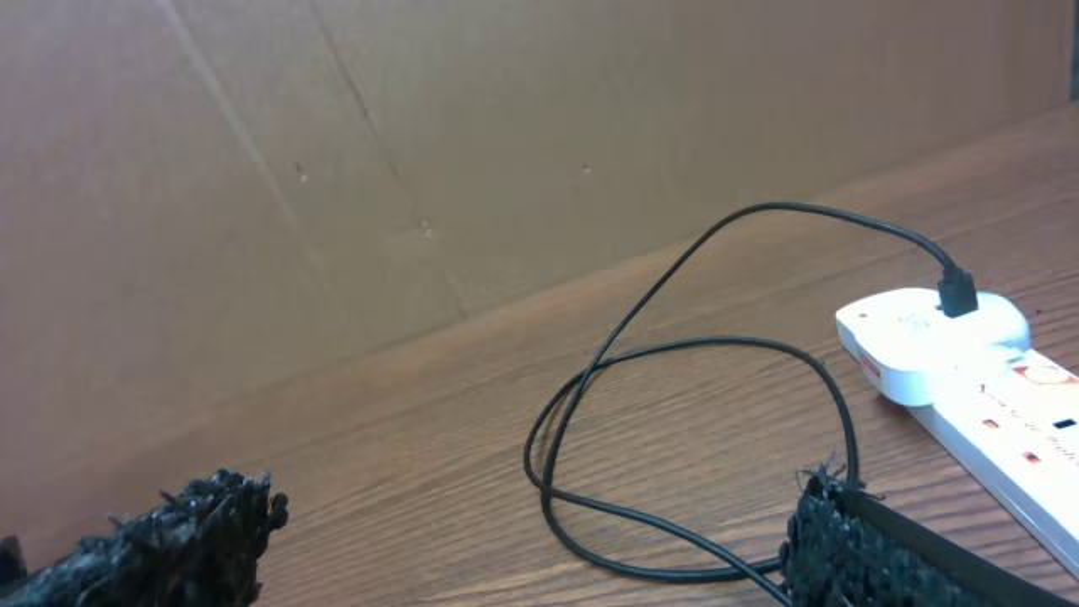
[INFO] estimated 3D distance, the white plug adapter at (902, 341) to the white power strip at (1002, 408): 1.9 inches
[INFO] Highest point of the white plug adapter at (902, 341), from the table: 2.3 inches
